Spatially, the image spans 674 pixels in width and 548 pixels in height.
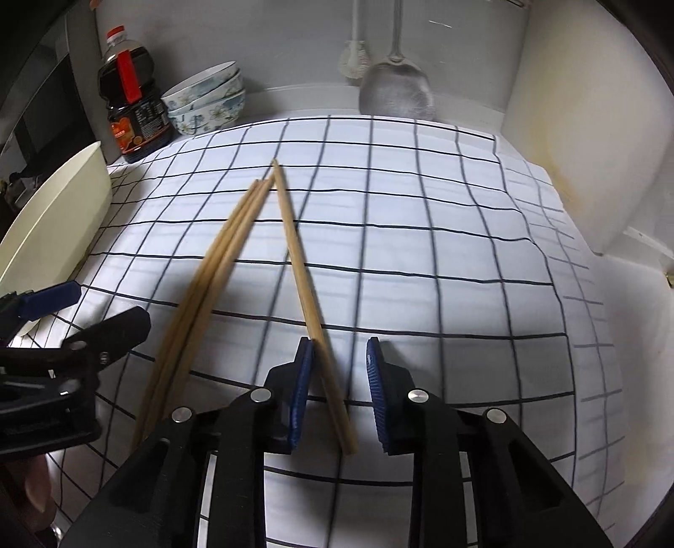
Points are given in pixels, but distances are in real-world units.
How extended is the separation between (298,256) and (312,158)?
0.128 m

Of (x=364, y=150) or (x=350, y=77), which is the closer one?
(x=364, y=150)

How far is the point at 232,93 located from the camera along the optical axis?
9.87 inches

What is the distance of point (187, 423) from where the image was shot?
0.061 metres

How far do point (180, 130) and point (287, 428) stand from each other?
383 mm

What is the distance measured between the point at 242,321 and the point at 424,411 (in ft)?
0.355

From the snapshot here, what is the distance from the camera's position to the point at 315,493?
0.090m

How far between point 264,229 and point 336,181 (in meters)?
0.078

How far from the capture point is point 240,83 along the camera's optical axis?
0.829 feet

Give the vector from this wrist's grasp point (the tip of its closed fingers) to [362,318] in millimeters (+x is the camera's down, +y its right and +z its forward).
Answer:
(-20, 12, 12)

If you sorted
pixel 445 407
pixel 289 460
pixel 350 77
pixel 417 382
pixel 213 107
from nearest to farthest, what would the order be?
pixel 445 407 → pixel 289 460 → pixel 417 382 → pixel 213 107 → pixel 350 77

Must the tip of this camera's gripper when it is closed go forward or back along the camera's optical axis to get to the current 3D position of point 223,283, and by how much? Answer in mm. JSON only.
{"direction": "forward", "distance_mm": 24}

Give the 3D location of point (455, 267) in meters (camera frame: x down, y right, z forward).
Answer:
(-0.013, 0.076, 0.156)

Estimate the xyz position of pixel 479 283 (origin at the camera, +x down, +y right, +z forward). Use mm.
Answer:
(-3, 90, 149)

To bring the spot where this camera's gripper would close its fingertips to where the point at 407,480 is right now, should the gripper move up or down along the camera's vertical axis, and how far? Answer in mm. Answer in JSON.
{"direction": "down", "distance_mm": 52}

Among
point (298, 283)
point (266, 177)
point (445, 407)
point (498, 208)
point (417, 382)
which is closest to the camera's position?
point (445, 407)

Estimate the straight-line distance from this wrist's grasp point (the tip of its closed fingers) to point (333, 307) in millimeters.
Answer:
30

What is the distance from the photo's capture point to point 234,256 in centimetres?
16.6

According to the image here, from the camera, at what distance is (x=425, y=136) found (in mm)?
233

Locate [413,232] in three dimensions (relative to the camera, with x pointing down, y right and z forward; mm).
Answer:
(-38, 53, 174)

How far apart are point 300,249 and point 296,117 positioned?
19.0 centimetres

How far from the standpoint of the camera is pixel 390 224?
0.178m

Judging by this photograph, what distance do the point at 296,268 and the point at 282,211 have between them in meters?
0.058

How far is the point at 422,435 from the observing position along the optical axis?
0.206 feet

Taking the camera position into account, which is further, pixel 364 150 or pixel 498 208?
pixel 364 150

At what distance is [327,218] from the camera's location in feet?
0.604

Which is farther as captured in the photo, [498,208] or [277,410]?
[498,208]
